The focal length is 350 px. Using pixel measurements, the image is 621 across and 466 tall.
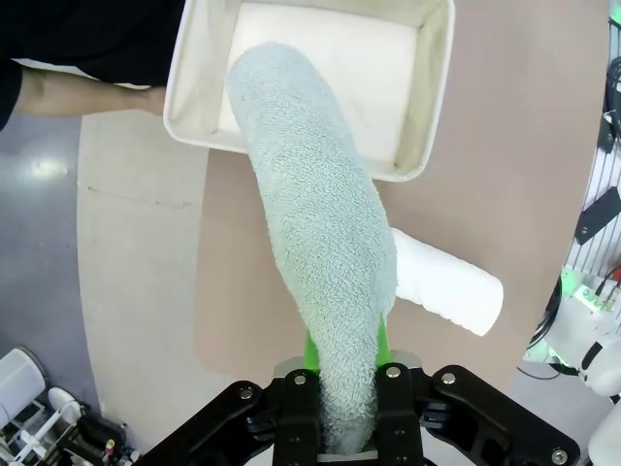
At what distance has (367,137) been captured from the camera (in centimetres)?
46.0

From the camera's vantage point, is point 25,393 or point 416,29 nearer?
point 416,29

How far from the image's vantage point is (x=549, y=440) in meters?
0.067

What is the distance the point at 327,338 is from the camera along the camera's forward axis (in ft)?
0.388

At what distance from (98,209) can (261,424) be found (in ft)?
5.693

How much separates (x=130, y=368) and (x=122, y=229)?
33.27 inches

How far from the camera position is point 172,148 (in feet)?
4.525

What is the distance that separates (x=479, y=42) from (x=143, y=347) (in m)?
1.925

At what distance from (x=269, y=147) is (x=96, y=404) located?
258.4 cm

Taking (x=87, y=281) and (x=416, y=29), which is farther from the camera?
(x=87, y=281)

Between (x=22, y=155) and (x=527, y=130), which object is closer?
(x=527, y=130)

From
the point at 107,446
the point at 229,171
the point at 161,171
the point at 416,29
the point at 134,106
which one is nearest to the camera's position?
the point at 416,29

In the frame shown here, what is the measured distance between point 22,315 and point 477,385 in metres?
2.698

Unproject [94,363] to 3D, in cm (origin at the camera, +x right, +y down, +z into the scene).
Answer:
(-132.5, 78.8, 180.4)

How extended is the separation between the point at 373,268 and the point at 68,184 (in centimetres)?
186.2

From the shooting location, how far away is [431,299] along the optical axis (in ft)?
1.460

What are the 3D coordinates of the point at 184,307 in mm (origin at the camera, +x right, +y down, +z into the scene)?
(-585, 336, 1579)

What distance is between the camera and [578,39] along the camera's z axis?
1.219 feet

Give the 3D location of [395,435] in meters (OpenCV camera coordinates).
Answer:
(0.023, 0.051, 0.079)

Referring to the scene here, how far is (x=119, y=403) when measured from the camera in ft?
6.166

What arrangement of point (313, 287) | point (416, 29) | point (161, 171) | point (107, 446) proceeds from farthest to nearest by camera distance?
point (107, 446) > point (161, 171) > point (416, 29) > point (313, 287)

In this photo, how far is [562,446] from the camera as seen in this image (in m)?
0.063

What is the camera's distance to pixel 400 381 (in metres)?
0.101
